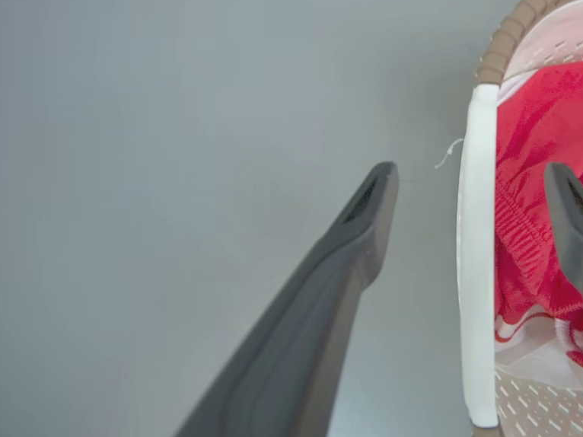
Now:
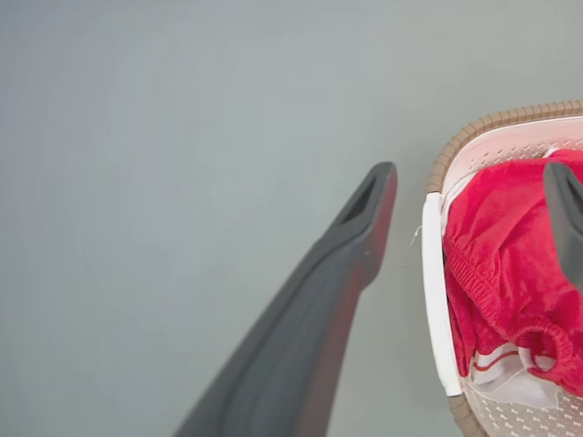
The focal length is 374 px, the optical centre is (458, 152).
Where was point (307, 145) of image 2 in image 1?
[288, 4]
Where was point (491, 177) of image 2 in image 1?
[557, 82]
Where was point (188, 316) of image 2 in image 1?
[109, 215]
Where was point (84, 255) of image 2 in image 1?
out of view
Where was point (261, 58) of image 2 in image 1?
out of view
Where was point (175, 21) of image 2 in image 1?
out of view
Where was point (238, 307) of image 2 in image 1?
[178, 213]
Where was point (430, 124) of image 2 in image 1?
[464, 2]
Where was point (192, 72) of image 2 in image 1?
out of view
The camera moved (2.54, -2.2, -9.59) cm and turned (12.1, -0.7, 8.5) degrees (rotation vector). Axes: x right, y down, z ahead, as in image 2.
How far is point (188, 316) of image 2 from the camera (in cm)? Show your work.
Match in image 1: (109, 215)
Lens distortion: too large to triangulate
Depth: about 30.1 cm
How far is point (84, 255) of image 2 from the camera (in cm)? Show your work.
Match in image 1: out of view, so can't triangulate
Depth: about 30.3 cm
